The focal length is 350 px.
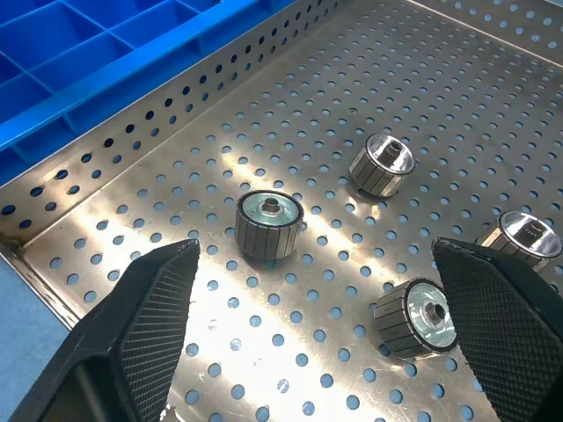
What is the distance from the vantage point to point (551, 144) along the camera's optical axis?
289mm

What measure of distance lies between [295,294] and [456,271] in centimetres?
12.4

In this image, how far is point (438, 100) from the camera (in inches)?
11.99

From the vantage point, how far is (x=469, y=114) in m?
0.299

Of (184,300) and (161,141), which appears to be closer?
(184,300)

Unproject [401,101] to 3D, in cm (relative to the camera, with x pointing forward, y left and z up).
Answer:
(29.8, -10.8, 9.3)

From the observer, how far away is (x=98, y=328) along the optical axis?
60mm

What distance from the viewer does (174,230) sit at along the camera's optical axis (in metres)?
0.216

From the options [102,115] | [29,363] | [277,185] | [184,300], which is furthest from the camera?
[277,185]

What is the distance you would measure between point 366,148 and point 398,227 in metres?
0.058

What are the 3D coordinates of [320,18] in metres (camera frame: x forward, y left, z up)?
(0.332, -0.042, 0.183)

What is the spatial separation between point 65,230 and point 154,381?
176 millimetres

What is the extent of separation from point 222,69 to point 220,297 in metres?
0.165

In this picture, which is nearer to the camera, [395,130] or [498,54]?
[395,130]

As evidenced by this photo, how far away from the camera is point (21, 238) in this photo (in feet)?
0.647

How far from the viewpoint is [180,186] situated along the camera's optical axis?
0.762 feet

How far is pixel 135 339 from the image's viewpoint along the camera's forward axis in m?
0.063

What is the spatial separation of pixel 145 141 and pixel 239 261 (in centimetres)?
10.6

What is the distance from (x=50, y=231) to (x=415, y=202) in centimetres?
24.1

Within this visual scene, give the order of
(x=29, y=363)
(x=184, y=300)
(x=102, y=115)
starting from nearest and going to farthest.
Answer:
1. (x=184, y=300)
2. (x=29, y=363)
3. (x=102, y=115)

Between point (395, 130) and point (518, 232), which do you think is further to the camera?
point (395, 130)

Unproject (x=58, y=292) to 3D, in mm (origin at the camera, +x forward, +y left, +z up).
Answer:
(188, 120, -46)

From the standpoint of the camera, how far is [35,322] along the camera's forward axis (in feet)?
0.558
